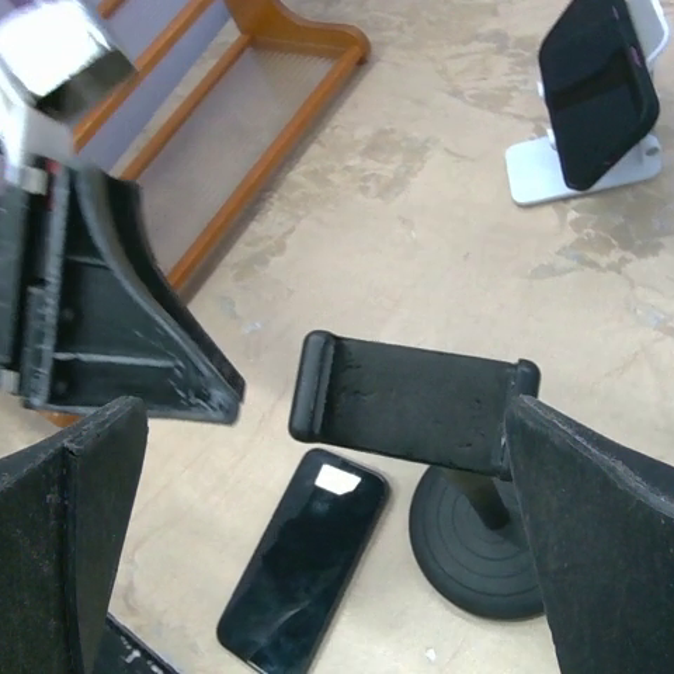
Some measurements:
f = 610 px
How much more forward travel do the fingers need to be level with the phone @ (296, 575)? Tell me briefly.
Around 5.3 cm to go.
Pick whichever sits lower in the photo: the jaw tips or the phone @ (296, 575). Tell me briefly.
In the photo, the phone @ (296, 575) appears lower than the jaw tips.
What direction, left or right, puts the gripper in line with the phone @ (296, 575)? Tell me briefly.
The phone @ (296, 575)? left.
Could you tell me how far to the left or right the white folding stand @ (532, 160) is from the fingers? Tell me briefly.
Should be 16.7 cm to the right.
